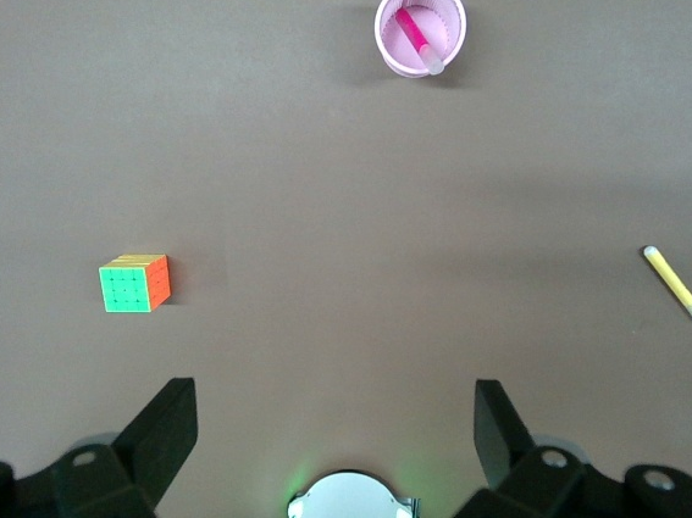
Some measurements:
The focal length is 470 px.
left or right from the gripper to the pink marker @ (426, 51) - right
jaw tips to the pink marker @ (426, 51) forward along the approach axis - 33 centimetres
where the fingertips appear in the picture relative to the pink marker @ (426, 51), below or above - below
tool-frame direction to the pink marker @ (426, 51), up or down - up
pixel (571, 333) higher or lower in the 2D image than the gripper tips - higher
